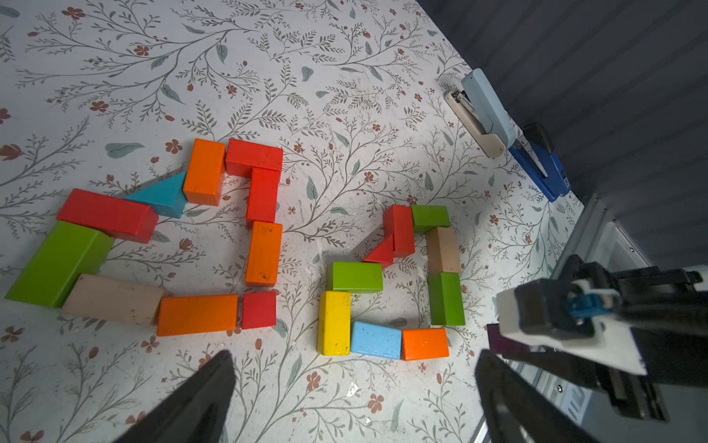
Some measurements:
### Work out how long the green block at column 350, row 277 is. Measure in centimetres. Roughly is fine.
6 cm

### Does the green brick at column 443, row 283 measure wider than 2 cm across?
yep

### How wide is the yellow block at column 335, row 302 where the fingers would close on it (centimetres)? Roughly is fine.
3 cm

